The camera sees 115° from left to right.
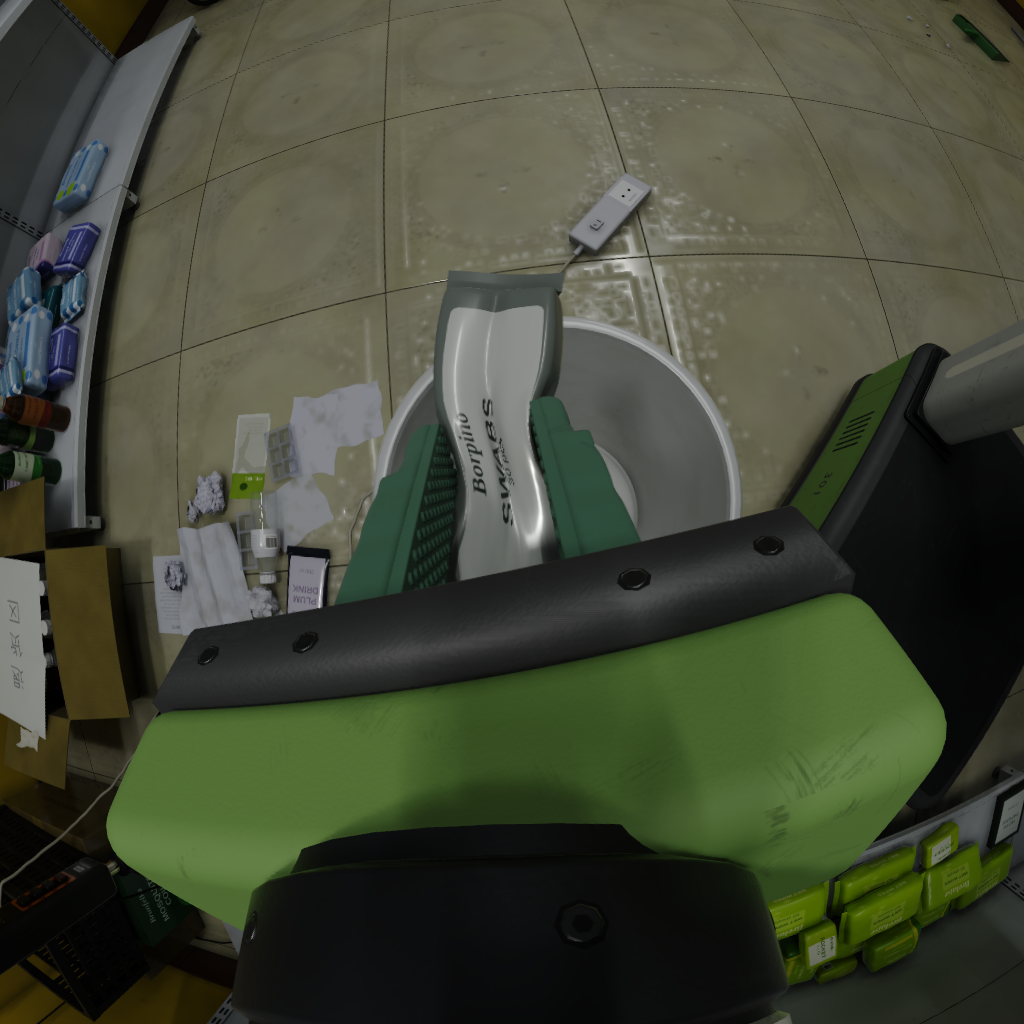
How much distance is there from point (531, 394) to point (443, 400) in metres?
0.032

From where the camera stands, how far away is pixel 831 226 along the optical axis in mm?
813

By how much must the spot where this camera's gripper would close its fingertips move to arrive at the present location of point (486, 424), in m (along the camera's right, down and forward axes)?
(-0.002, -0.006, 0.002)

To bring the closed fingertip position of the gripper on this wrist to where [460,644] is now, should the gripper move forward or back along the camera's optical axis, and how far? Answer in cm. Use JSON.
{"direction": "back", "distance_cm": 11.8}

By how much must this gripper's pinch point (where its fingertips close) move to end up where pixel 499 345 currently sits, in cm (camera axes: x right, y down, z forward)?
(0.2, -3.9, 0.8)

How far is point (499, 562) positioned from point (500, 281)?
0.122m

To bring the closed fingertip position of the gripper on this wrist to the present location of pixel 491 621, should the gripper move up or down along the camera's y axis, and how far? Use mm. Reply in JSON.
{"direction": "down", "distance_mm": 41}

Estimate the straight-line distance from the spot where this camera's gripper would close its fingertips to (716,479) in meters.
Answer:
0.365

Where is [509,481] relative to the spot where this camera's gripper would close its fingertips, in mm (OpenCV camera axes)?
(6, 15, 0)

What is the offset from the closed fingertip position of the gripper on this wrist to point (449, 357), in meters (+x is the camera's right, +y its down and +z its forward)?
(-0.017, -0.034, 0.005)

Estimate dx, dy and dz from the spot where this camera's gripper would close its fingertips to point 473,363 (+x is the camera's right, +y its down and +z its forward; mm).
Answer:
(-8, -31, 6)

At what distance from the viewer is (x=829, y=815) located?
0.037 m

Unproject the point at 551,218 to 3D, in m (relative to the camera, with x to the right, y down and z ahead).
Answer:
(0.076, -0.562, 0.866)

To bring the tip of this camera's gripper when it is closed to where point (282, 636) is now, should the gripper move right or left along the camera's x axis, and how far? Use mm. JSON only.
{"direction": "left", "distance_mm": 30}

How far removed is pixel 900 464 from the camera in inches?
20.79

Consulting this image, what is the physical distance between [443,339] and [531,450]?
0.058 metres

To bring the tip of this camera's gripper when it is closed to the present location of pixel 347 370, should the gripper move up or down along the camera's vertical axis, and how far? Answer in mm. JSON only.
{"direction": "up", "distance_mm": 235}

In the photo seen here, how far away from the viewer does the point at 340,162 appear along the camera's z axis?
0.920m

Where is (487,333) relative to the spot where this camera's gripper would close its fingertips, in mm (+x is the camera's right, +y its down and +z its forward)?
(-3, -45, 11)

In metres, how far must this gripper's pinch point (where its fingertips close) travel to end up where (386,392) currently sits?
0.748
